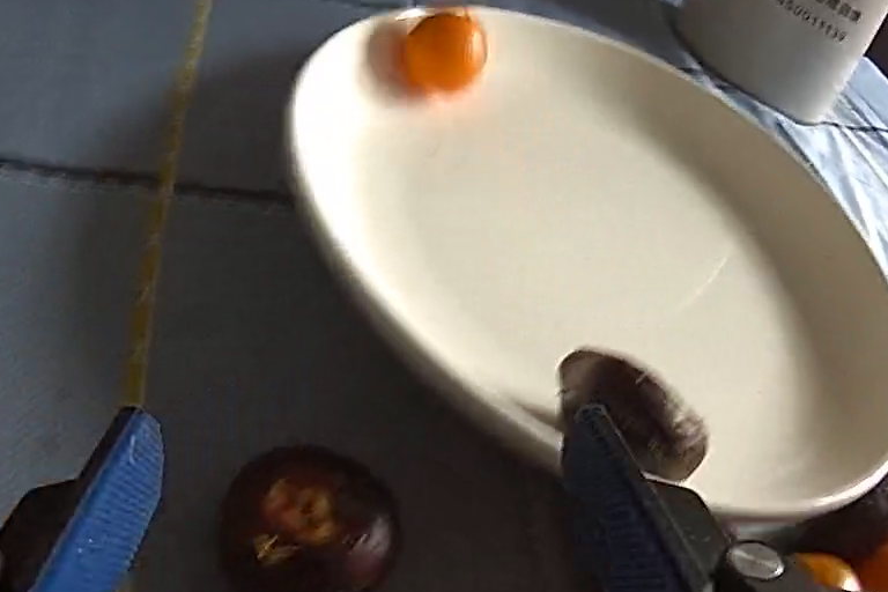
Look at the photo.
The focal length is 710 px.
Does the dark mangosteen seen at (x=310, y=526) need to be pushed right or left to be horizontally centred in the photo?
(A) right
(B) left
A
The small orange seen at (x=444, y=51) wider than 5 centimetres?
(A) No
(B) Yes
A
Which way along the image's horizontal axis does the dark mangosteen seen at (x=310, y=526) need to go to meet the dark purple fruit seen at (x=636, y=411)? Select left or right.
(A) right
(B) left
A
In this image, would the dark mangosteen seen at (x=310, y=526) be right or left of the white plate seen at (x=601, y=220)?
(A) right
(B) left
B
